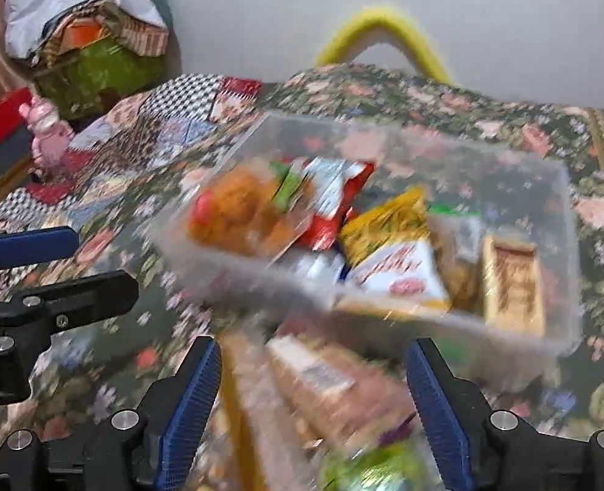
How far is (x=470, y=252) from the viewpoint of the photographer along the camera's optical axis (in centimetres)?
21.8

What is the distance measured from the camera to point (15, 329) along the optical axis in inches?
3.69

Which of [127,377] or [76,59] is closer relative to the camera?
[127,377]

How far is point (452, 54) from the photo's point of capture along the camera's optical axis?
1157mm

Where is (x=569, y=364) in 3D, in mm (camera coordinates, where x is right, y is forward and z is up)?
(178, 199, -79)

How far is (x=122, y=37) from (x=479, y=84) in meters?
1.362

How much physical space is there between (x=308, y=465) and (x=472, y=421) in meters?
0.092

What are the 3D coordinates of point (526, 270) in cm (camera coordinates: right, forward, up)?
(13.1, 19.5, -1.4)

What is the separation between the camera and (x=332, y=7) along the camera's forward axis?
117.9 centimetres

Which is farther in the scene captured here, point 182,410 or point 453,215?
point 453,215

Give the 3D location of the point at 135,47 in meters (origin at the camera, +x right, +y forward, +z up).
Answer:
(-0.660, 1.254, 0.786)

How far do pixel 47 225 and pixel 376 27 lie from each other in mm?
1186

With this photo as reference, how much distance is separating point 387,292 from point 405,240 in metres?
0.034

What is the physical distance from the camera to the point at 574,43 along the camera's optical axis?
0.925 metres

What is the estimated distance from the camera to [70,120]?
53.24 inches

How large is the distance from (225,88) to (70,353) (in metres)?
0.761

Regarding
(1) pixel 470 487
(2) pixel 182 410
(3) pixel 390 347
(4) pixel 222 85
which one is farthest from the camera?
(4) pixel 222 85

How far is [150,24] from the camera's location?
1.224 metres

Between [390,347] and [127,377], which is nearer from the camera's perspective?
[390,347]

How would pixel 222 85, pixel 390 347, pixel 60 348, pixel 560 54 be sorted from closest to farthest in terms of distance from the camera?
pixel 390 347, pixel 60 348, pixel 222 85, pixel 560 54

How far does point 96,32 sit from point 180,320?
4.629 ft

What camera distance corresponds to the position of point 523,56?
104.9 centimetres

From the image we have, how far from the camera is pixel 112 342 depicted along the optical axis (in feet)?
0.885
